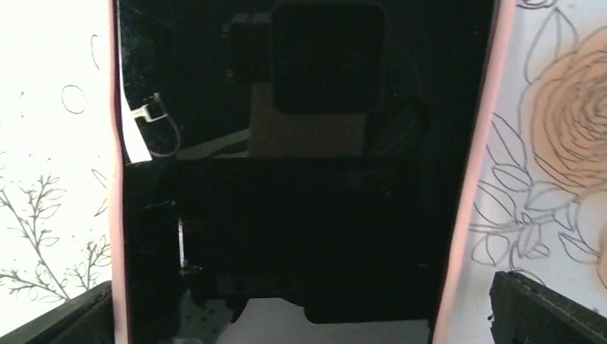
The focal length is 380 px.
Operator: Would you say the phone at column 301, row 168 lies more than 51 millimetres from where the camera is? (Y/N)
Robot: Y
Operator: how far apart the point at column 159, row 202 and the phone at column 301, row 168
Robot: That's roughly 34 millimetres.
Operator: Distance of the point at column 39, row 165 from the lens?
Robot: Somewhere near 87 millimetres.
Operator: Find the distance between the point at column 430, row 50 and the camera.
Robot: I'd estimate 80 millimetres.
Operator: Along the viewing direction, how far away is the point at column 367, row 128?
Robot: It's about 84 millimetres away.
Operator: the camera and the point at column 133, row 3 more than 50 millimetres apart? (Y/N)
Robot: Y
